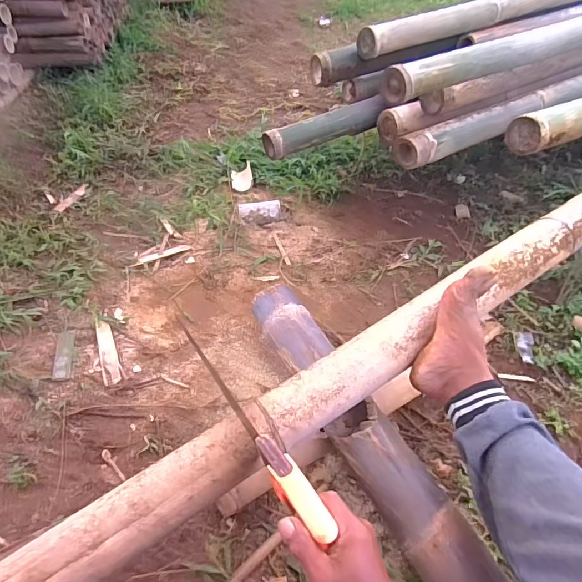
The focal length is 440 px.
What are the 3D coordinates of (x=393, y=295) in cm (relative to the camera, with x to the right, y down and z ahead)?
(26.4, 1.3, 116.5)

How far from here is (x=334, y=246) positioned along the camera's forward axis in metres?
1.31

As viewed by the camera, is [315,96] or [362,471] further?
[315,96]

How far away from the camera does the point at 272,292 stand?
902mm

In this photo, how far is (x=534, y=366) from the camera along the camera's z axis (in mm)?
993

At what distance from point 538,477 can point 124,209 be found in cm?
131.7

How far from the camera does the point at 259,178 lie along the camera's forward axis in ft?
5.26

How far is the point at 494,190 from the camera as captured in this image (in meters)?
1.52

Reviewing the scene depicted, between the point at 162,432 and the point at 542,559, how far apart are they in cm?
63.5

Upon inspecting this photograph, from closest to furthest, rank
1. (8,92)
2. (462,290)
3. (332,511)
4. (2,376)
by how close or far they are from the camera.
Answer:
1. (332,511)
2. (462,290)
3. (2,376)
4. (8,92)

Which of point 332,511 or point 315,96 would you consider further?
point 315,96

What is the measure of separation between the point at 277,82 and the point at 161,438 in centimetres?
211.0

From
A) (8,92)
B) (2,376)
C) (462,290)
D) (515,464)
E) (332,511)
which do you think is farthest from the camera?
(8,92)

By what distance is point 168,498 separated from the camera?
558 mm

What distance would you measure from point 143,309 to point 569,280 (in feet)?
3.53

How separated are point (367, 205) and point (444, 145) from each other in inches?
15.37

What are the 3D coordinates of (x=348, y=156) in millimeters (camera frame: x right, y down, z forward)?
(211, -499, 1654)

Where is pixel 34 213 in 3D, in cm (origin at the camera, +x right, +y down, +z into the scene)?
(-83.0, -24.9, 138.1)

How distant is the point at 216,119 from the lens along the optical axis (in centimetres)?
197.9

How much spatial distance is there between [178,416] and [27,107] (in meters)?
1.93

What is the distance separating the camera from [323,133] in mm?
1316

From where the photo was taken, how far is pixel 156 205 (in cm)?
145.8
